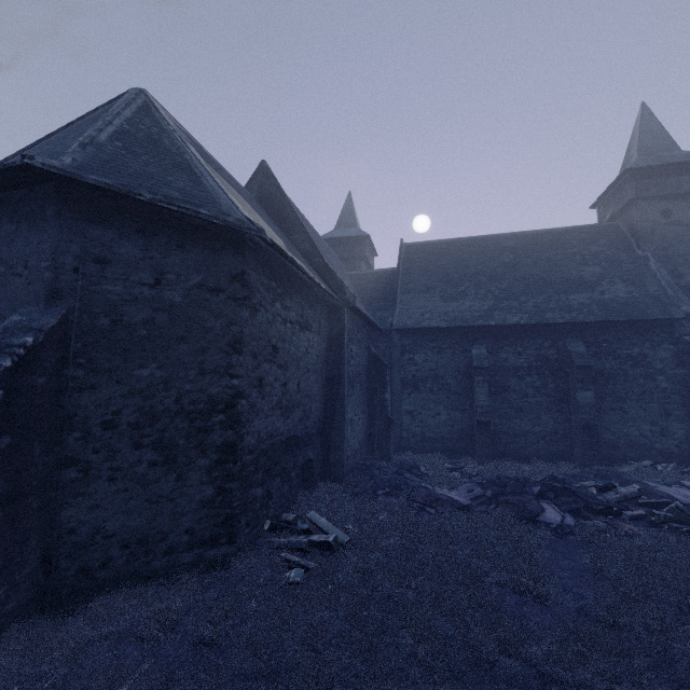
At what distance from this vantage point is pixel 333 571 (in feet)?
21.2

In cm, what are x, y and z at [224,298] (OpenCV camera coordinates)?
(-257, -100, 737)

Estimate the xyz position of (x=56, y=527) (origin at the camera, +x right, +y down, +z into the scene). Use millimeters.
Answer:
(-4640, 2940, 5551)

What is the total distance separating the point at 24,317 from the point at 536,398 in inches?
730

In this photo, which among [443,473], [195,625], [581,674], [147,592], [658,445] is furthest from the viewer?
[658,445]

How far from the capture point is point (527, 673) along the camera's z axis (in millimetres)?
4461

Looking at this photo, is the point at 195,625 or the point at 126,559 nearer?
the point at 195,625

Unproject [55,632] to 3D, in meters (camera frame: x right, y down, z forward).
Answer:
(-4.18, 4.14, 4.98)

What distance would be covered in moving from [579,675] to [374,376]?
12.9 m

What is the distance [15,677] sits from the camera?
423cm

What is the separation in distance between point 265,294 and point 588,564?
9.26 m

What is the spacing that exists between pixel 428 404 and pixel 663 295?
12115 millimetres

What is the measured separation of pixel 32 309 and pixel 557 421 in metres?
19.1

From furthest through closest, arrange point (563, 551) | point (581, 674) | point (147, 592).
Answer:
point (563, 551), point (147, 592), point (581, 674)

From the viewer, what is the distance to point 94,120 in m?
7.93

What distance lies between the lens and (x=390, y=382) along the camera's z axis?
19.5 metres

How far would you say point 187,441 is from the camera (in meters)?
6.71

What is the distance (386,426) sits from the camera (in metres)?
16.4

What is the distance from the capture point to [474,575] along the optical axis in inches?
262

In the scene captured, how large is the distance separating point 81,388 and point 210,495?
10.0 feet

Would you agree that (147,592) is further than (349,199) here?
No

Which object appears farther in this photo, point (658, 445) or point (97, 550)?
point (658, 445)

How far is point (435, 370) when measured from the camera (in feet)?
59.7
